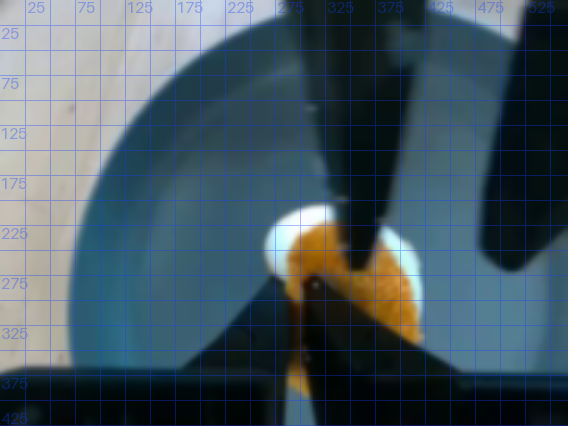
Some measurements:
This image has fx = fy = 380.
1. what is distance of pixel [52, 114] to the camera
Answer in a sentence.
It's about 13.6 centimeters away.
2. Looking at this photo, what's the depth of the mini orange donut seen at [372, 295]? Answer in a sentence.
I'd estimate 10.6 centimeters.
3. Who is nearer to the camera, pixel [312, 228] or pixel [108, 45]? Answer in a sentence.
It looks like pixel [312, 228] is nearer.
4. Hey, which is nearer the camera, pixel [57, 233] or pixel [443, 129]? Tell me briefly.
Pixel [57, 233], I think.
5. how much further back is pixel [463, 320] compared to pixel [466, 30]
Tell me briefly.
Roughly 2.4 centimeters.
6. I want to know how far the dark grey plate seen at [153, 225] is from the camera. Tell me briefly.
About 13.3 centimeters from the camera.
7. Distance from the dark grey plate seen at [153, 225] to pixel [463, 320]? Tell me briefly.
13.0 centimeters or so.
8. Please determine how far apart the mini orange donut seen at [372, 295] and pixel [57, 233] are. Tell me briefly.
~11.1 centimeters
